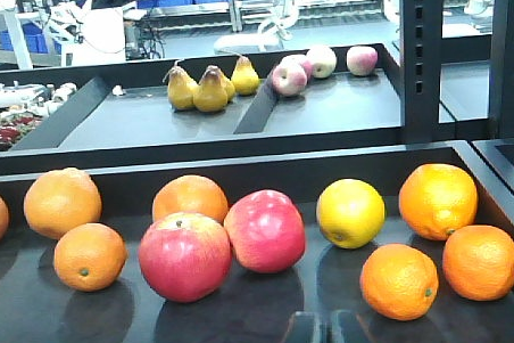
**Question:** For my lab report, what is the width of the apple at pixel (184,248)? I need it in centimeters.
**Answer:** 9.4 centimeters

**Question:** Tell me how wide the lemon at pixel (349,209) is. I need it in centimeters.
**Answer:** 8.2 centimeters

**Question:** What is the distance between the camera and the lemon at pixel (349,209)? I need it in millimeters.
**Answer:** 654 millimeters

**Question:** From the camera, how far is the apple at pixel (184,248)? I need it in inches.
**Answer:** 22.8 inches

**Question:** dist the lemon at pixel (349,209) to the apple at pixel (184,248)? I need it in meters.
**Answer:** 0.193 meters

